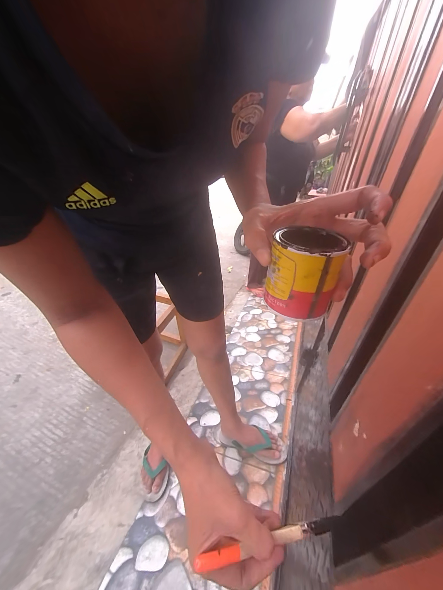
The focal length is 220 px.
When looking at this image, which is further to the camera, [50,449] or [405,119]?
[50,449]

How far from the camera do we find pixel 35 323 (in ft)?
4.84

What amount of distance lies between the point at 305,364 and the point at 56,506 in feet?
3.11

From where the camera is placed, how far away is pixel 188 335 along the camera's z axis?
2.024ft

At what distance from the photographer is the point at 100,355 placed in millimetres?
243

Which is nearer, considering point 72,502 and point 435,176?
point 435,176

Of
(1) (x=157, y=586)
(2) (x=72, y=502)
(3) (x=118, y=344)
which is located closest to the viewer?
(3) (x=118, y=344)

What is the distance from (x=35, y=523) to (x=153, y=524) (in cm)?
36.9

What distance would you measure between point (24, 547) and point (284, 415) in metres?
0.90

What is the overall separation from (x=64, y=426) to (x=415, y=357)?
1198mm

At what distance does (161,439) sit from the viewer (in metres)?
0.23

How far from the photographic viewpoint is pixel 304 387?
2.599 feet

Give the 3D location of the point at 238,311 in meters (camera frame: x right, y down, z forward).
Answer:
(0.125, 0.121, 1.561)

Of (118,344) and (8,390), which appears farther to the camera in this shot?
(8,390)

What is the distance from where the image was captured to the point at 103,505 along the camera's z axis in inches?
27.69

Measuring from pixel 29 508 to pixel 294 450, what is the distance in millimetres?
869

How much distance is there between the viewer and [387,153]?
444 mm

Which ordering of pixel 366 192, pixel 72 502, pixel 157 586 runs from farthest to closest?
pixel 72 502 → pixel 157 586 → pixel 366 192

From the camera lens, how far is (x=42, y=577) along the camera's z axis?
58.0 cm

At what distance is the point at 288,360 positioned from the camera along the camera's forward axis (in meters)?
1.13

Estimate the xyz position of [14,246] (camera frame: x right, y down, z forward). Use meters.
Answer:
(-0.218, -0.052, 0.230)

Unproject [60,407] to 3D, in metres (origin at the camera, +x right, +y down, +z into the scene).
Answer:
(-0.717, 0.504, 0.970)

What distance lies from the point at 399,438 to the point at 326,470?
0.25 meters
